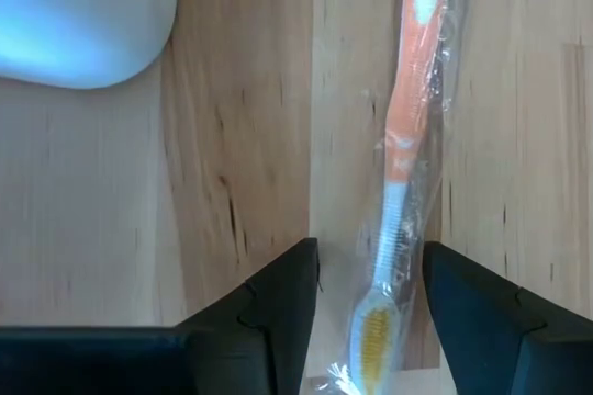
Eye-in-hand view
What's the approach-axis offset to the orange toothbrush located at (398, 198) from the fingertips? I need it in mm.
6 millimeters
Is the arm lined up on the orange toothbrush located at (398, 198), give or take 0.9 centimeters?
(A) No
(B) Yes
(A) No
